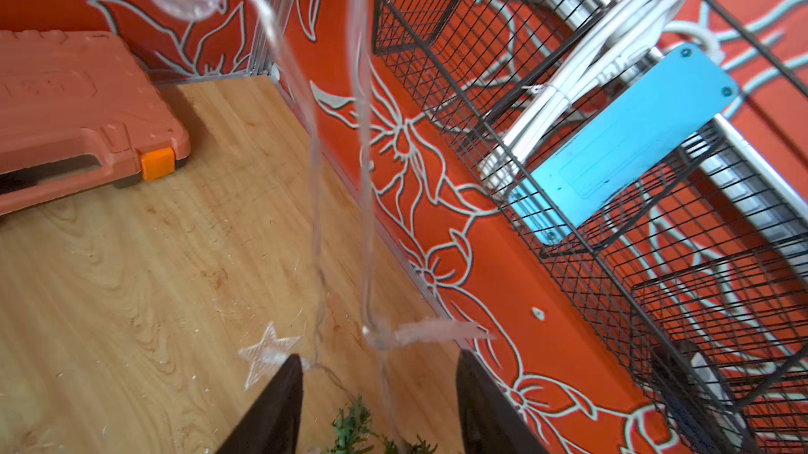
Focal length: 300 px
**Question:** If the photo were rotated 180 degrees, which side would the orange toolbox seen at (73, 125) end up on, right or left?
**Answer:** right

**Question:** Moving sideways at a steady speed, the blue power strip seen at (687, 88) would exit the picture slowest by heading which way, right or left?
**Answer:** left

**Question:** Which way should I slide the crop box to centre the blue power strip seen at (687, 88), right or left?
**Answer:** right

